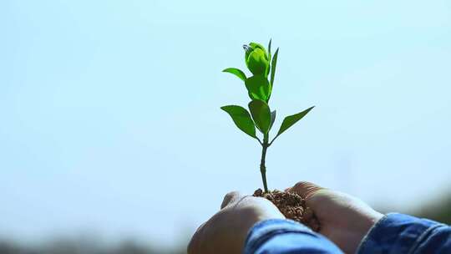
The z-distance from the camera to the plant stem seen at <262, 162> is 41 inches.
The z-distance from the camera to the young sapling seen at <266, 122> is 41 inches.
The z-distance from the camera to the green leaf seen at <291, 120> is 41 inches.
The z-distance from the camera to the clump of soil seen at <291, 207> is 39 inches.
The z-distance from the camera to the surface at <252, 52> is 42 inches.
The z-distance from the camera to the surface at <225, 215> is 36 inches.
